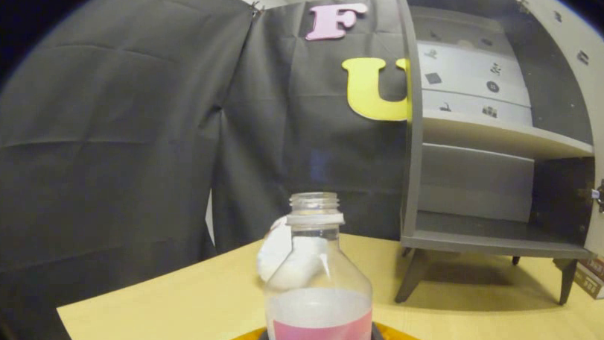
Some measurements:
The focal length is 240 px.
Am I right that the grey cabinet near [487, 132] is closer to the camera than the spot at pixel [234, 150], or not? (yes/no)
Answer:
Yes.
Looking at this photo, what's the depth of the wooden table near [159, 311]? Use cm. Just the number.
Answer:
25.7
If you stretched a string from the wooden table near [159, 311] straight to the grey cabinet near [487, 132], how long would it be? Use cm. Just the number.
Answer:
62.0
